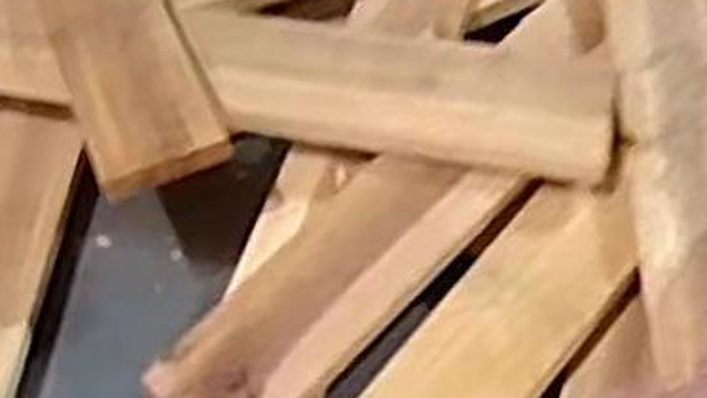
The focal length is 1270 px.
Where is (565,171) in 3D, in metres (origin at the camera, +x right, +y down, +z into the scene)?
(0.098, -0.013, 0.599)

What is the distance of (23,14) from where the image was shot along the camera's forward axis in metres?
0.636

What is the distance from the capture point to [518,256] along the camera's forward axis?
0.599 m

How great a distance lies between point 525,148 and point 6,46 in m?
0.264

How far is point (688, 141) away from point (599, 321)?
0.092 m

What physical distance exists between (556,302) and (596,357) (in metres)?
0.029

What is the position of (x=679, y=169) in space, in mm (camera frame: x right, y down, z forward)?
(146, -13, 586)

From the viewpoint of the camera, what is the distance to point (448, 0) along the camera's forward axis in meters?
0.685

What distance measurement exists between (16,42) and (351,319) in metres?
0.225

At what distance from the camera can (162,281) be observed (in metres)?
0.644

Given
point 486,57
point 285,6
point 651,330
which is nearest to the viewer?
point 651,330

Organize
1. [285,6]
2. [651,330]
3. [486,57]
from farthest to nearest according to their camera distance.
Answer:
[285,6] → [486,57] → [651,330]

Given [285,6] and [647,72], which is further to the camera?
[285,6]

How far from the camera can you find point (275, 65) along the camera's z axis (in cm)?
62.1

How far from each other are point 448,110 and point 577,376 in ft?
0.441

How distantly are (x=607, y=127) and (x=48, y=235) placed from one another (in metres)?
0.273

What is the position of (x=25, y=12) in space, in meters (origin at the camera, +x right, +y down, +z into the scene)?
(-0.168, -0.096, 0.636)

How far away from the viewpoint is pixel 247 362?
0.556 metres

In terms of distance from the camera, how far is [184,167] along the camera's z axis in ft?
1.809

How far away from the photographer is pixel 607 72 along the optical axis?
0.613 meters

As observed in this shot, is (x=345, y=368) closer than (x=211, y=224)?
Yes

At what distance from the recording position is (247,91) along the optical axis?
0.615m
